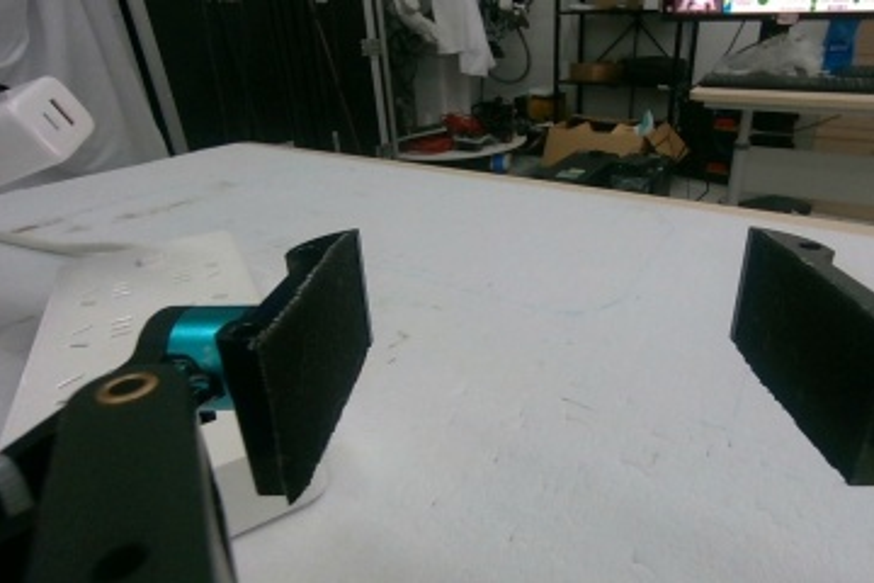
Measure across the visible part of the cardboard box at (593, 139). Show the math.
True span ~ 64.5 cm
Endpoints: (546, 142), (677, 135)
Span in the image = sqrt((677 - 546)**2 + (142 - 135)**2) = 131 px
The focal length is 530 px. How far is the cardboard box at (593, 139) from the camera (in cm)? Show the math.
Depth = focal length * true span / span in the image = 530 * 64.5 / 131 = 261.0 cm
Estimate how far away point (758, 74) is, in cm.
137.5
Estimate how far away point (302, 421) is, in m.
0.082
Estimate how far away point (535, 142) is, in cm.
320.4
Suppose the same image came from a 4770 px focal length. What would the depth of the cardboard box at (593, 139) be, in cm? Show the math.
Depth = focal length * true span / span in the image = 4770 * 64.5 / 131 = 2348.6 cm
